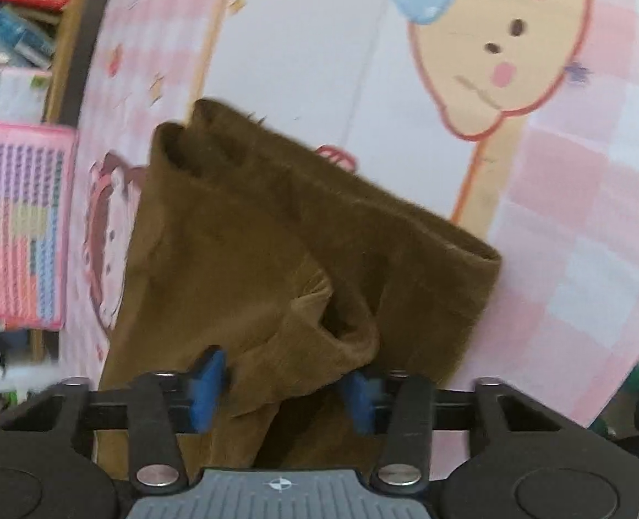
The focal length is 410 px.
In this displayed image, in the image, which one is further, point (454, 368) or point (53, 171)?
point (53, 171)

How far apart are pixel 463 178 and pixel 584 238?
1.87 inches

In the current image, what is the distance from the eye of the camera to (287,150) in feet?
0.61

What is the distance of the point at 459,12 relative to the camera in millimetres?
128

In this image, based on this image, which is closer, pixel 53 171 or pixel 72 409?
pixel 72 409

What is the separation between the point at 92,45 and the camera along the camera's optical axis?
17.68 inches

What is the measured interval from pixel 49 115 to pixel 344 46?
48.1cm

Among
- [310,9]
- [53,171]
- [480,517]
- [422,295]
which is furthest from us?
[53,171]

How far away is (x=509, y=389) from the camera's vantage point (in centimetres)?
8.6

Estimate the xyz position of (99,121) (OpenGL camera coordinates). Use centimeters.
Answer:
(-24.3, 15.6, -39.5)

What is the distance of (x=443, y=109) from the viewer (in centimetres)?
13.9

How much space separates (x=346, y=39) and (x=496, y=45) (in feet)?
0.23

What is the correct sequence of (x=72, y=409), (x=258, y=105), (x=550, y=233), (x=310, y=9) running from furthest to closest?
(x=258, y=105) → (x=310, y=9) → (x=550, y=233) → (x=72, y=409)

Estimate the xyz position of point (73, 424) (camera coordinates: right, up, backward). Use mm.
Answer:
(-47, -32, -64)

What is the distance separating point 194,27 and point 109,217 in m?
0.21

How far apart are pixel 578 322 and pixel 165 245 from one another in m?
0.19

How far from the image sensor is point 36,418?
0.07 meters

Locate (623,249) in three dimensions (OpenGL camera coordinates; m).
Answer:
(0.093, 0.003, -0.099)

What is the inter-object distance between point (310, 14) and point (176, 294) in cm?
15.8

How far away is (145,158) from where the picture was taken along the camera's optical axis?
0.31 metres

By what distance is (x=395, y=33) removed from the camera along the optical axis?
0.15 meters

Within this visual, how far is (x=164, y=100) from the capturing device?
0.28 meters

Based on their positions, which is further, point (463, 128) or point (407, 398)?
point (463, 128)
